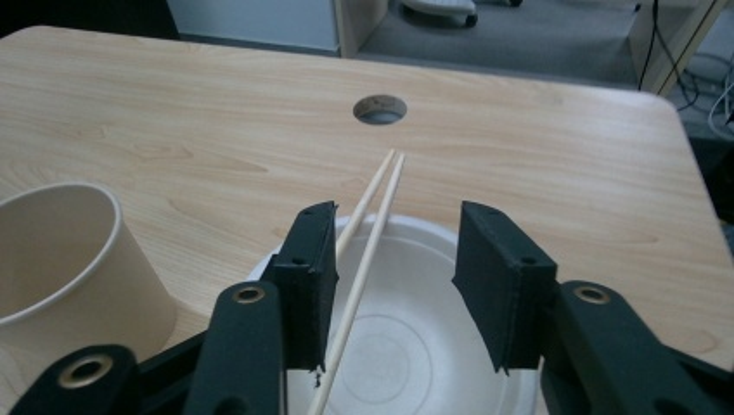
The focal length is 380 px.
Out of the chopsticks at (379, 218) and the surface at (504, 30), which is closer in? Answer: The chopsticks at (379, 218).
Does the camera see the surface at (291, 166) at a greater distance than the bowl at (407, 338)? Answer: Yes.
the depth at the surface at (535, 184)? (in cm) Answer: 27.7 cm.
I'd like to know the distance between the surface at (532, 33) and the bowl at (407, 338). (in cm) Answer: 187.5 cm.
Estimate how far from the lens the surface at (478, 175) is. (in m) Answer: 0.287 m.
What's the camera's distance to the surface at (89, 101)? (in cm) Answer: 39.7 cm.
